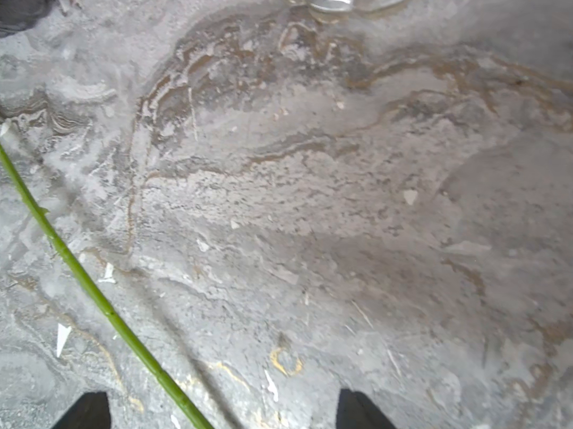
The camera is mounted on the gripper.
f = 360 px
### distance camera the spot at (x=403, y=337)
Give it in inches.
~6 inches

### Relative to the camera, is the spot at (x=252, y=313) farther off than the spot at (x=24, y=135)?
no

### How far is the spot at (x=259, y=13) from where the picture was taken, in inches?
~7 inches

### How far away from the viewer does the spot at (x=30, y=350) sit, in inches?
~8 inches

### what is distance of the spot at (x=468, y=364) to the camera
Give it in inches.
~6 inches

